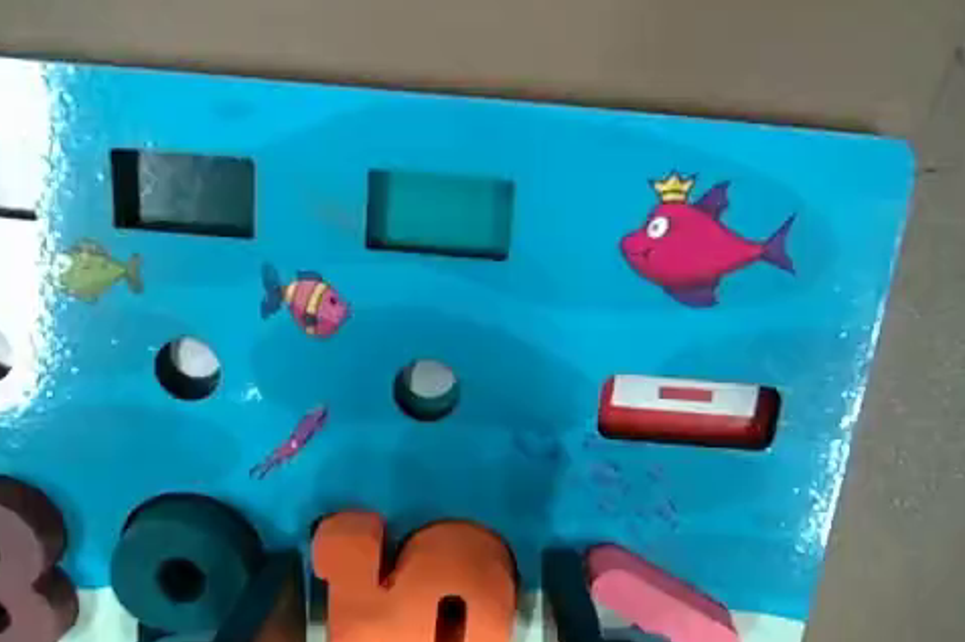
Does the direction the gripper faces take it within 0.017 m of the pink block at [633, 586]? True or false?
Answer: false
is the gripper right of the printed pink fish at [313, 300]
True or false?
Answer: true
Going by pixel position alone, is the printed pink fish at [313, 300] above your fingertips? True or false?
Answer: true
